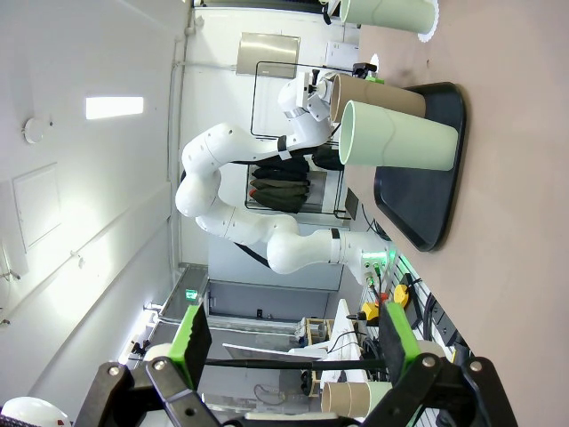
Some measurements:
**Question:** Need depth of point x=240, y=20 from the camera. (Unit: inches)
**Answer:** 159.3 in

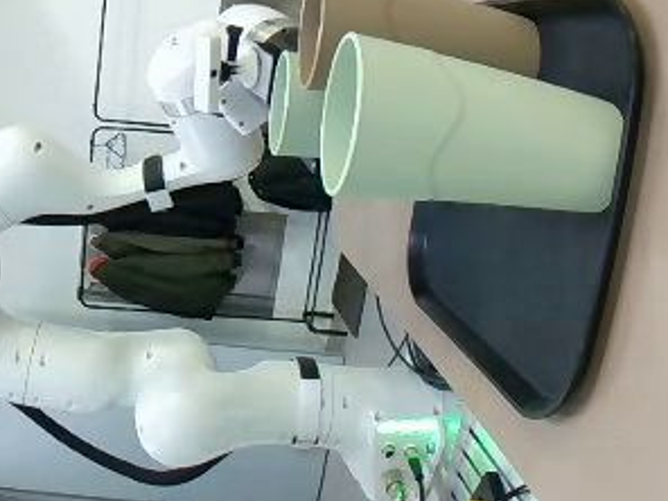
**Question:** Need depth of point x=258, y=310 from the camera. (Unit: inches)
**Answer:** 177.6 in

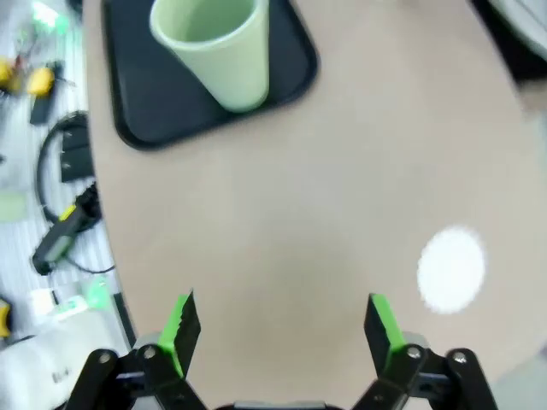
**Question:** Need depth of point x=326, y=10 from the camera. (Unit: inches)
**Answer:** 13.5 in

